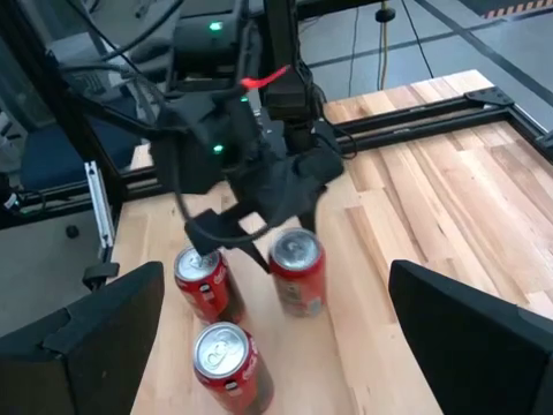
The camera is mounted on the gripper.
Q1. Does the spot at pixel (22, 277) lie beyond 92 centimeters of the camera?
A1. yes

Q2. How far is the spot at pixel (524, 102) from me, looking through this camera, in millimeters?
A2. 2144 millimeters

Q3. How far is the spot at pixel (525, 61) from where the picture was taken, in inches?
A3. 95.3 inches

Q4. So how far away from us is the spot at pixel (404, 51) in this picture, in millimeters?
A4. 2752 millimeters

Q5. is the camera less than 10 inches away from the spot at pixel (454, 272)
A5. no

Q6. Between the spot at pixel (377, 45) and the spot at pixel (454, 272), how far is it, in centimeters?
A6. 264.6 centimeters

